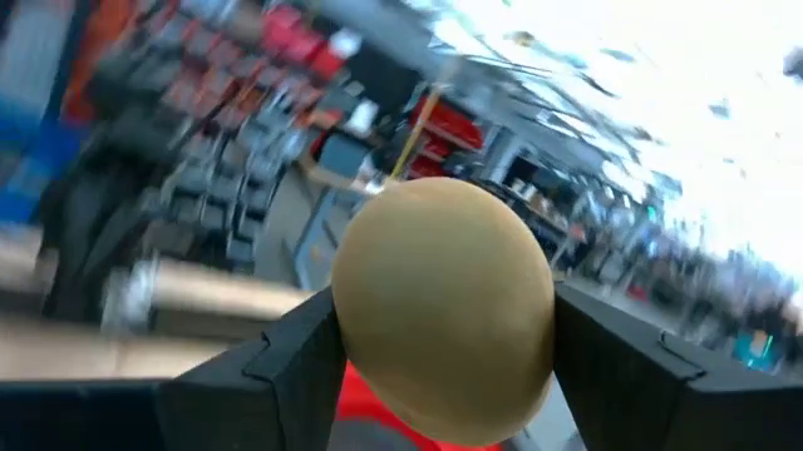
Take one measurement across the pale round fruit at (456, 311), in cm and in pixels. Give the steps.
Real span: about 4.7 cm
Opposite edges: (336, 311), (552, 311)
Apparent span = 552 - 336 = 216 px
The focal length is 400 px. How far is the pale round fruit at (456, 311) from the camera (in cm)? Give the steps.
Depth = focal length * real span / apparent span = 400 * 4.7 / 216 = 8.7 cm
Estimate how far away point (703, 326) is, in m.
4.648
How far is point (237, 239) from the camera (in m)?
2.245
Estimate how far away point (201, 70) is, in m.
1.929
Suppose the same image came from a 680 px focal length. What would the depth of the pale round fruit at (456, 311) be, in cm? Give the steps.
Depth = focal length * real span / apparent span = 680 * 4.7 / 216 = 14.8 cm
